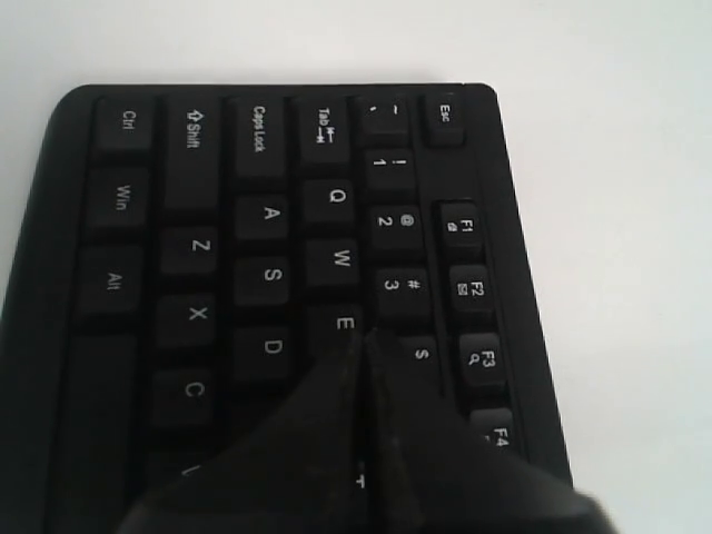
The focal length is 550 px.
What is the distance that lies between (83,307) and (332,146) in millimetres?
80

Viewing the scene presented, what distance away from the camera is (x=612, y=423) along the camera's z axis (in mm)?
164

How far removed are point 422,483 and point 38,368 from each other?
4.51 inches

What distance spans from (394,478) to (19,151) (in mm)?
164

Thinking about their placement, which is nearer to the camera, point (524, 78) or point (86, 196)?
point (86, 196)

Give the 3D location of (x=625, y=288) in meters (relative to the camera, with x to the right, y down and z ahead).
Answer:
(0.088, 0.014, 0.179)

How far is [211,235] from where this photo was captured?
15.0 centimetres

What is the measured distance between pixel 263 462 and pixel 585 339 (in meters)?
0.135

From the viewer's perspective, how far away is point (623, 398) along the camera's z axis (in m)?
0.167

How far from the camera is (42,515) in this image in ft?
0.407

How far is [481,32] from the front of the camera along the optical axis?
209 mm

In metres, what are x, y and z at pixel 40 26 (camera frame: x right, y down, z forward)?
(-0.108, -0.075, 0.189)

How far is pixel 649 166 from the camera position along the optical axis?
0.645 ft

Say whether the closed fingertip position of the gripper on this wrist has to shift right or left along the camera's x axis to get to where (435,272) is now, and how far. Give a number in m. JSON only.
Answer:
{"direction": "right", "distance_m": 0.021}

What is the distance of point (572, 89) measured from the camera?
20.5cm

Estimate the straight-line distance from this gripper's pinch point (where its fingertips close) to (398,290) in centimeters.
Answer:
3.8

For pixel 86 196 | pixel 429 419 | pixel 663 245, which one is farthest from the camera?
pixel 663 245

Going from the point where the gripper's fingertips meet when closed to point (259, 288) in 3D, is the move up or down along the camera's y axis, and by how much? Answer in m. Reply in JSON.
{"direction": "up", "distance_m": 0.022}

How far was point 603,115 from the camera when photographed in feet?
0.663

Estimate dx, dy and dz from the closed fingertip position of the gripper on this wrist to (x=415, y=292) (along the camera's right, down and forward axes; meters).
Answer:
(0.015, -0.021, 0.030)

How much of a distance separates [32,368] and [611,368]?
162mm

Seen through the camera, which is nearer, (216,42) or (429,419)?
(429,419)

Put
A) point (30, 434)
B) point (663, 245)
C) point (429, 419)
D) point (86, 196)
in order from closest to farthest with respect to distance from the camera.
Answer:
1. point (429, 419)
2. point (30, 434)
3. point (86, 196)
4. point (663, 245)

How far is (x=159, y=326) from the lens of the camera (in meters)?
0.139

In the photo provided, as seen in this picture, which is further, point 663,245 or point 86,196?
point 663,245

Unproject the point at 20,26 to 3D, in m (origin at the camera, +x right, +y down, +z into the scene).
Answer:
(-0.114, -0.075, 0.188)

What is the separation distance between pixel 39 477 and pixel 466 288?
114 mm
